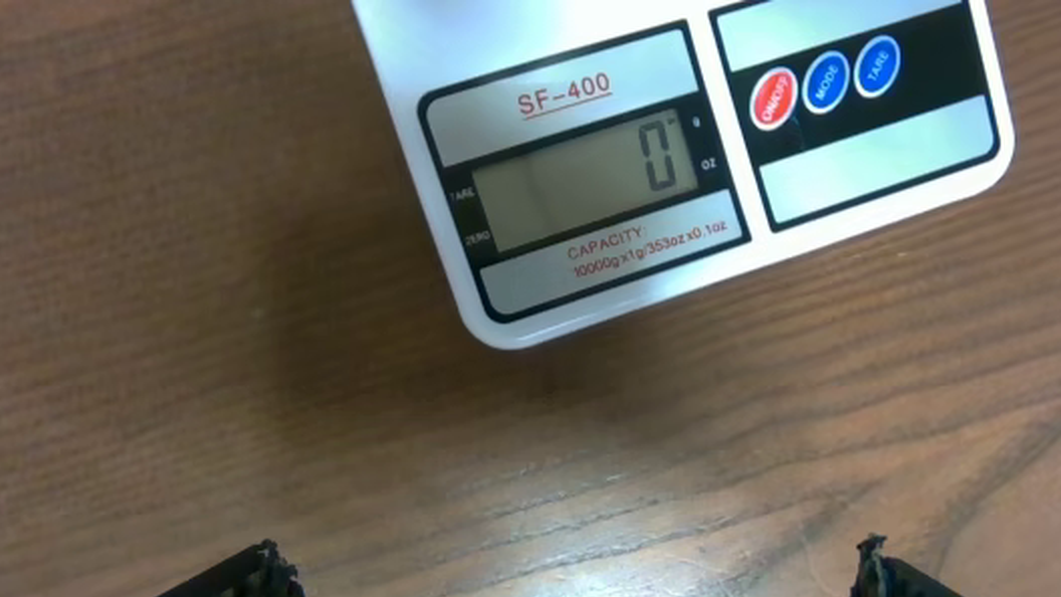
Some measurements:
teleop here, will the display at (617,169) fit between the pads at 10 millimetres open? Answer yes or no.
no
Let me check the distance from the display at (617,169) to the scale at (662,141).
13 millimetres
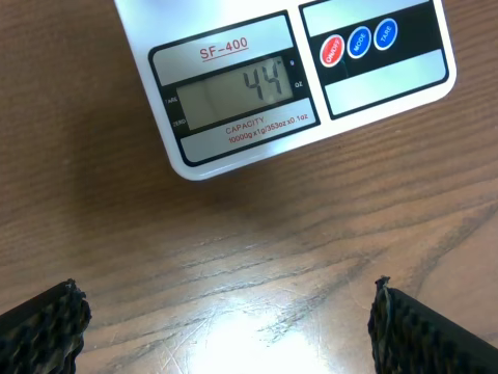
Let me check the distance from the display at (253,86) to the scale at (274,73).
12 millimetres
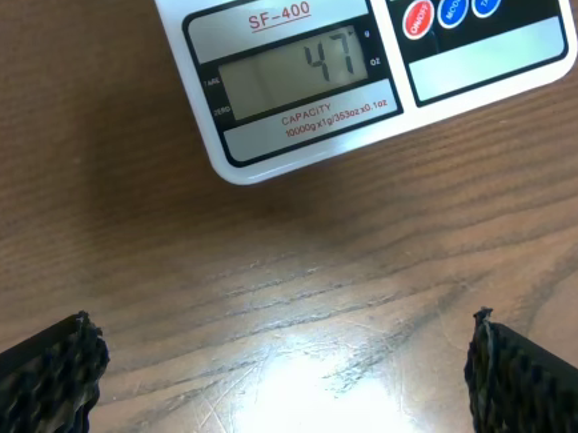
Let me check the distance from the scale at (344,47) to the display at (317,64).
12 millimetres
